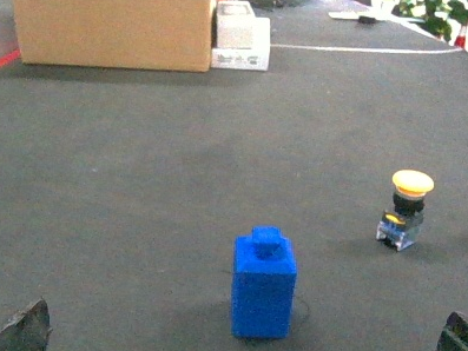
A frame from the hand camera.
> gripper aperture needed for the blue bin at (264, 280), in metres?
0.048 m
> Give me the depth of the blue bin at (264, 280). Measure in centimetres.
36.2 cm
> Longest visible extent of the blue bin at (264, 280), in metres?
0.094 m
